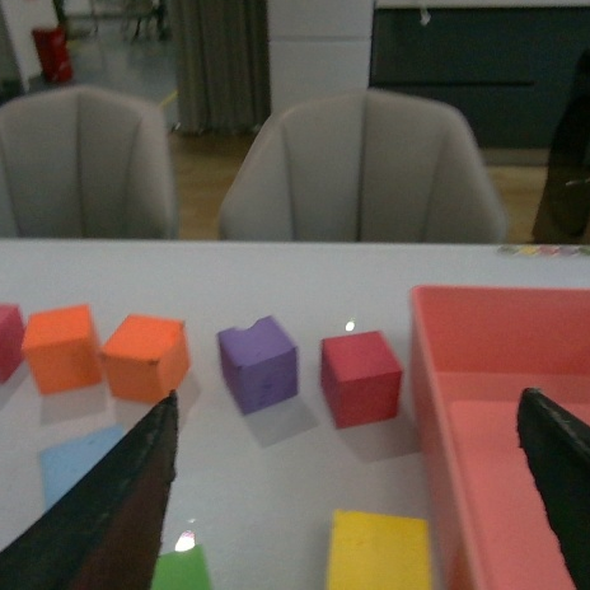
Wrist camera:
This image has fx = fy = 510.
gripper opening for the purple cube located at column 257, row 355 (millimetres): 73
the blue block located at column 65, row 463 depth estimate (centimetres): 38.7
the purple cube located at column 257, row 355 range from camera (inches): 18.0
